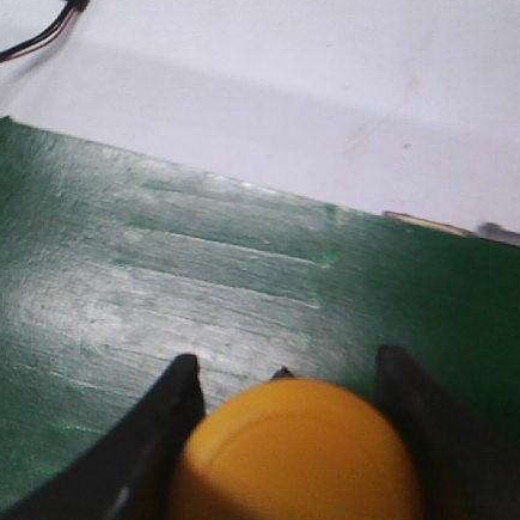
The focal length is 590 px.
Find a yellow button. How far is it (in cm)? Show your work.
Position in the image: (294, 458)
Edges: (181, 457), (408, 457)
Size in the image = 408 − 181 = 227 px
Physical size ≈ 3.4 cm
Depth = focal length × physical size / size in the image = 590 × 3.4 / 227 = 8.8 cm
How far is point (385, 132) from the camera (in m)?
0.30
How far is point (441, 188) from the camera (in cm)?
28.6
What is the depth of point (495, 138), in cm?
29.0
